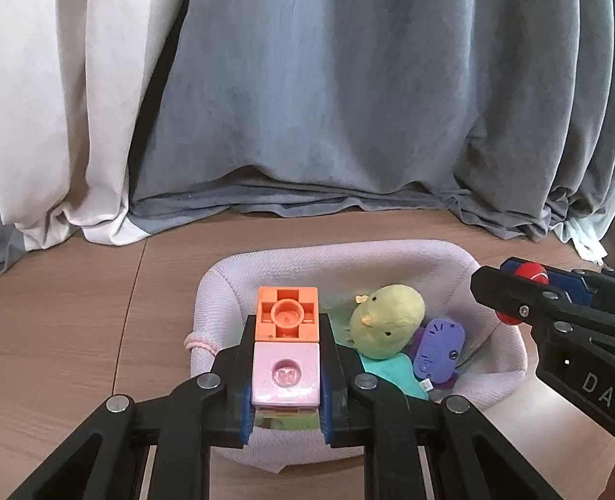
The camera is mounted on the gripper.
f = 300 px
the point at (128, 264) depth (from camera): 35.4 cm
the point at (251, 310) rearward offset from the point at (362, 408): 15.0 cm
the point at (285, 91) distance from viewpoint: 32.2 cm
